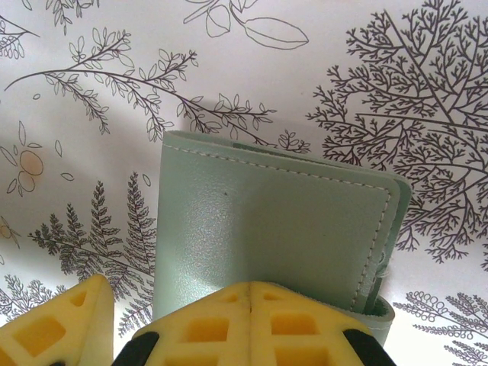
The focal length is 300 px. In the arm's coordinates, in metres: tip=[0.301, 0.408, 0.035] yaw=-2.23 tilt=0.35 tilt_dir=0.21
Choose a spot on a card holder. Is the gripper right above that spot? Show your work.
Card holder: at (249, 213)
Spot straight below the gripper: (263, 265)
Gap right in the picture ~ 0.000 m
Gap up in the picture ~ 0.028 m
Picture right, in the arm's axes = (cos(yaw), sin(yaw)) = (cos(-2.23), sin(-2.23)) = (-0.612, -0.790)
Picture up, in the arm's axes = (-sin(yaw), cos(yaw)) = (0.790, -0.612)
Move = gap right * picture right + gap up * picture up = 0.000 * (-0.612, -0.790) + 0.028 * (0.790, -0.612) = (0.022, -0.017) m
New position = tip + move = (0.301, 0.408) + (0.022, -0.017) = (0.323, 0.391) m
Length of the move = sqrt(0.022**2 + (-0.017)**2) = 0.028 m
Lined up (within 0.02 m)? 0.028 >= 0.02, so no
